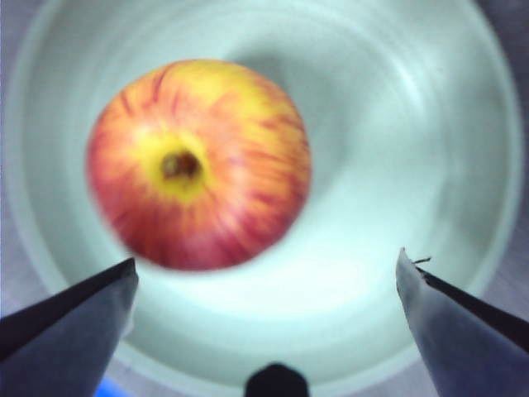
how far is the hand from the apple seen at (199, 152) at the finger tips
Reply in plain English. -> From the end effector fingertips to the apple seen at (199, 152) it is 5.5 centimeters.
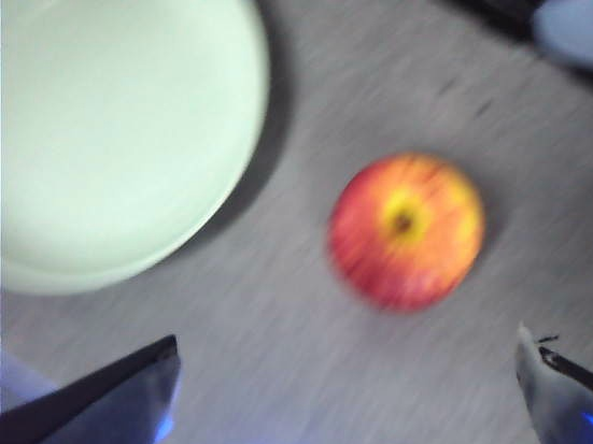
how far is the hand from the plate seen at (135, 101) at the finger tips
Reply in plain English. -> From the end effector fingertips to the plate seen at (135, 101) it is 22.9 centimeters.
